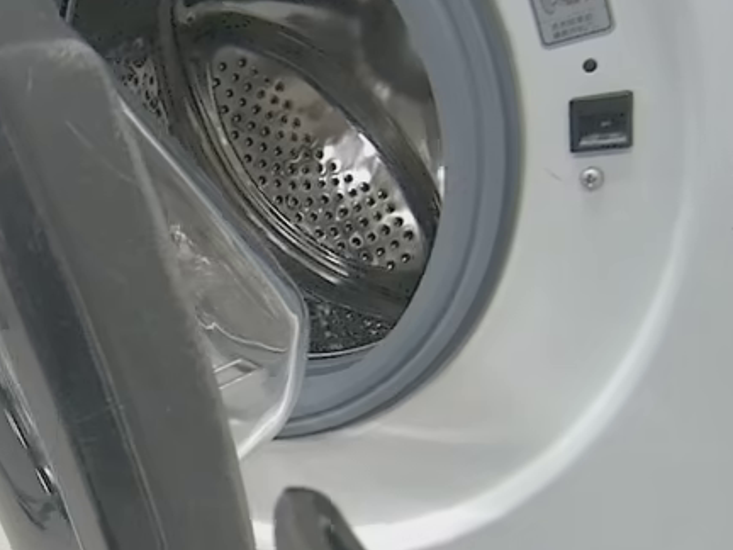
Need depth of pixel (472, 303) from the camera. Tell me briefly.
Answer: Close to 46.2 cm.
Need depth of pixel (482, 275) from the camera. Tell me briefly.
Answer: Close to 45.4 cm.
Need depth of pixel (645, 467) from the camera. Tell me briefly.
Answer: Close to 43.6 cm.
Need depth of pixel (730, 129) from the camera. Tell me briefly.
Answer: Close to 37.4 cm.
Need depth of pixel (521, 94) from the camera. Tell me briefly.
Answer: Close to 41.9 cm.
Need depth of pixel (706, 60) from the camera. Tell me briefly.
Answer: Close to 37.0 cm.
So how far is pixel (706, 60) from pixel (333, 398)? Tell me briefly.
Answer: Around 24.9 cm.
